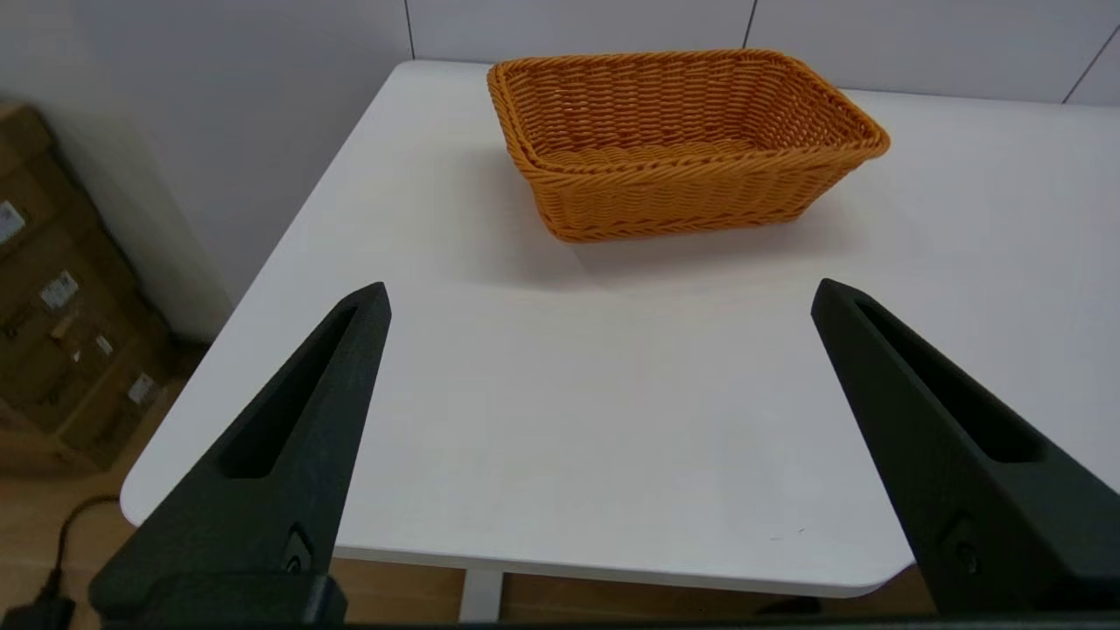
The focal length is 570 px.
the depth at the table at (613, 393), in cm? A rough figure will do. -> 37
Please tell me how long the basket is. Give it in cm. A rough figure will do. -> 30
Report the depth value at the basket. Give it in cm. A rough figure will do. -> 58
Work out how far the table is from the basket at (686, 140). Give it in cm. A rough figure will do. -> 33
